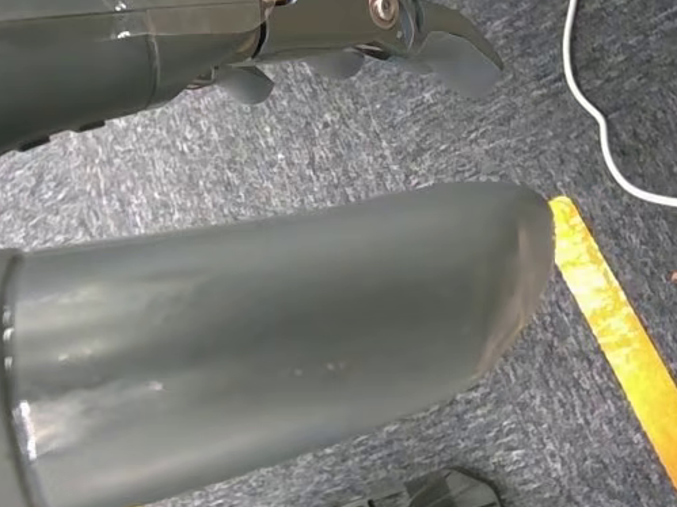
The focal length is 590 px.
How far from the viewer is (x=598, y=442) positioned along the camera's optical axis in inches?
22.68

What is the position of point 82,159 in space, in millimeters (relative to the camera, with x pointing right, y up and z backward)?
(-414, 152, -934)

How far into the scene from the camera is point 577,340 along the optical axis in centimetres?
59.7

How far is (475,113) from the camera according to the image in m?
0.68

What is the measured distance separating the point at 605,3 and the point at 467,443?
0.50 meters

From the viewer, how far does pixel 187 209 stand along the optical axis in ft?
2.72

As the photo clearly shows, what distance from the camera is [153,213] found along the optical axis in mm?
853

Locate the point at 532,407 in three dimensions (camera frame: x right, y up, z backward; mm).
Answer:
(197, -156, -605)

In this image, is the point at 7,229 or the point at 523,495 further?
the point at 7,229

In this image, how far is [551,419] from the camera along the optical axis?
59.6 centimetres

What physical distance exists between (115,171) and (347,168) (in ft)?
1.29

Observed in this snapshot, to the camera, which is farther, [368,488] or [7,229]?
[7,229]

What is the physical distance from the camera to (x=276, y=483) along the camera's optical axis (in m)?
0.71

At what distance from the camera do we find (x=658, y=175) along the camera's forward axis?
58.9 centimetres

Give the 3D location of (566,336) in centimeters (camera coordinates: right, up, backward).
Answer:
(23.1, -8.4, -60.2)

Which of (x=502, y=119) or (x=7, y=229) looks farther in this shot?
(x=7, y=229)

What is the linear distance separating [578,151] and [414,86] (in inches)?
8.27

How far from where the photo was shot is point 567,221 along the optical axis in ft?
2.03

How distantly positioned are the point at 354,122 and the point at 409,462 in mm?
409

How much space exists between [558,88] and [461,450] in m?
0.41

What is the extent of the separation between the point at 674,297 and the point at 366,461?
0.36 m
